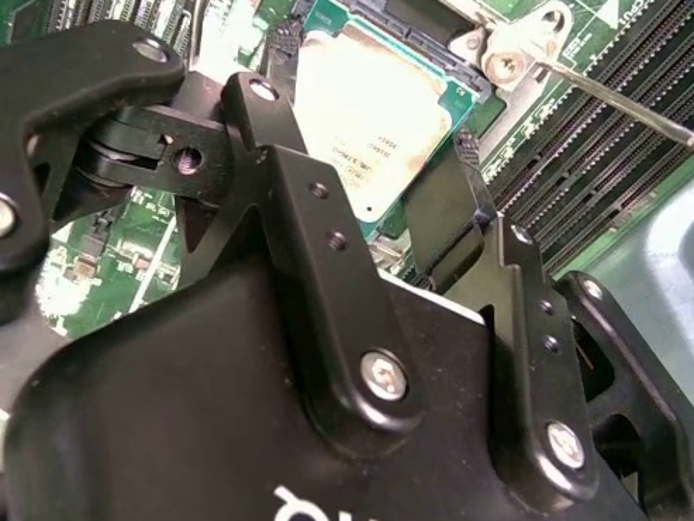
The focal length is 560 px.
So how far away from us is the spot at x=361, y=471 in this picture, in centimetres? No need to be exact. 7
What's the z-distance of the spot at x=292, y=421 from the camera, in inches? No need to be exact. 3
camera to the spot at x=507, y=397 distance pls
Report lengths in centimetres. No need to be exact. 8
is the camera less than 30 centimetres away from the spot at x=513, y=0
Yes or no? Yes
